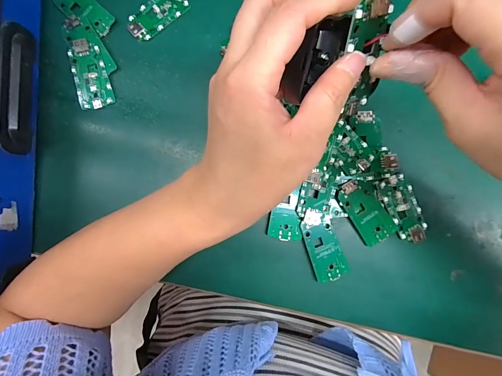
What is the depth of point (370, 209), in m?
0.267
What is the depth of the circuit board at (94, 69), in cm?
27.6
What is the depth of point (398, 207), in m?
0.271
